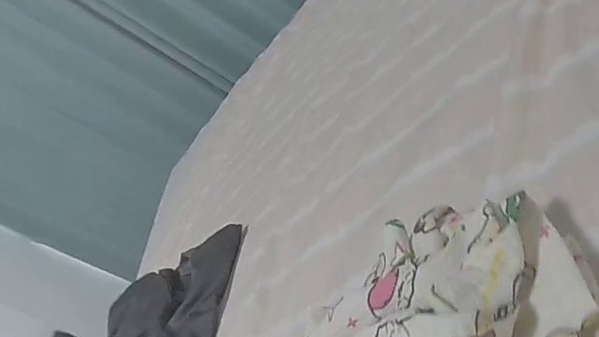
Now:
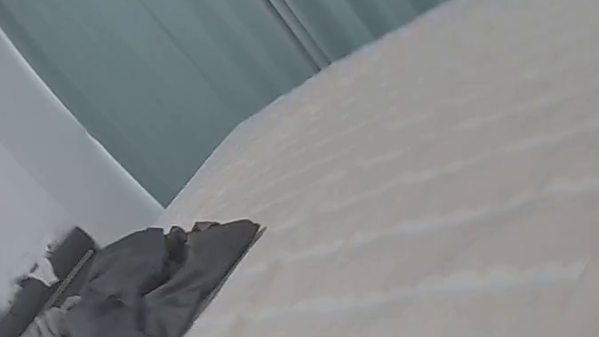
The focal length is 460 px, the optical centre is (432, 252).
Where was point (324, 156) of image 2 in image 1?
[270, 152]
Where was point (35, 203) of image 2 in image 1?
[7, 324]
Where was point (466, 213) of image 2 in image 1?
[404, 131]
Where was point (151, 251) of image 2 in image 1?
[155, 289]
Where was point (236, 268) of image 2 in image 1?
[238, 264]
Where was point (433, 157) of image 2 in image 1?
[363, 108]
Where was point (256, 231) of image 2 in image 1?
[241, 230]
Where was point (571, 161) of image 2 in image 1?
[465, 63]
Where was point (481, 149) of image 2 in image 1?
[397, 86]
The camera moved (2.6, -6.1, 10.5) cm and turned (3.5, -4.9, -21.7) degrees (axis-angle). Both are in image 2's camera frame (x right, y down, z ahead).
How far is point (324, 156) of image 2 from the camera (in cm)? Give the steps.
In image 1: (270, 152)
Lens distortion: too large to triangulate
Depth ≈ 71.3 cm
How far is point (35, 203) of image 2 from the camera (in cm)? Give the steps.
In image 1: (7, 324)
Lens distortion: too large to triangulate
Depth ≈ 199.7 cm
